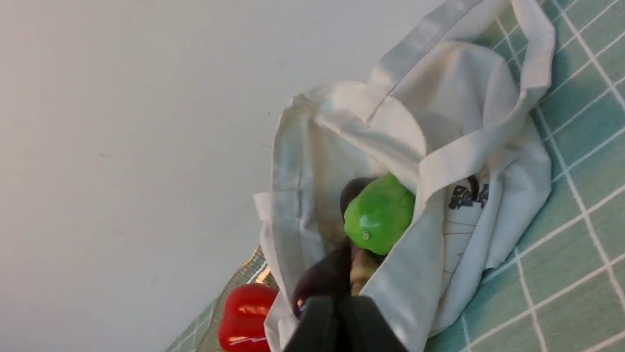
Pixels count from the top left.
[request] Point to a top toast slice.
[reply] This image doesn't seem to have a top toast slice in it.
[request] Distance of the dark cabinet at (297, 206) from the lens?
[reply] I don't see the dark cabinet anywhere in the frame.
[request] At which pixel can you see any pepper, and how far away, in cm?
[reply] (379, 213), 37.7cm
